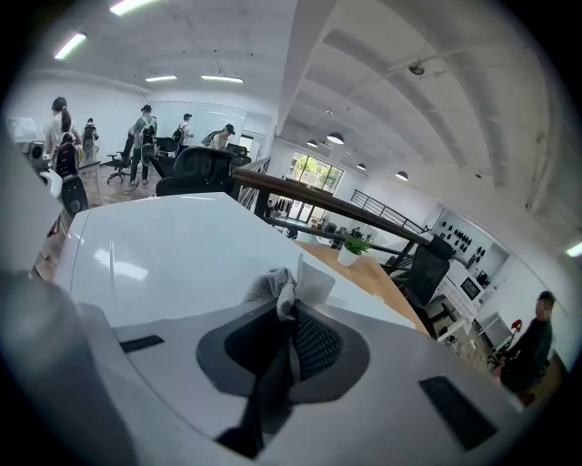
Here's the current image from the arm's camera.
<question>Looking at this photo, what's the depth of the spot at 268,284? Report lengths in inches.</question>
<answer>Approximately 4.4 in</answer>
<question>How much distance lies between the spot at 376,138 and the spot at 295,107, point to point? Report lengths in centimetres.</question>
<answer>Approximately 346.5 cm</answer>
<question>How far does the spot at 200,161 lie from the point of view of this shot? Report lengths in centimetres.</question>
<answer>Approximately 54.7 cm</answer>
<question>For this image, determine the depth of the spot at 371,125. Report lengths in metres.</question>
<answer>Approximately 3.722 m</answer>
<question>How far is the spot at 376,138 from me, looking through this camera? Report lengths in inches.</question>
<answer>Approximately 173.0 in</answer>
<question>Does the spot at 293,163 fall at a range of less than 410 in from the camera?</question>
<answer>Yes</answer>
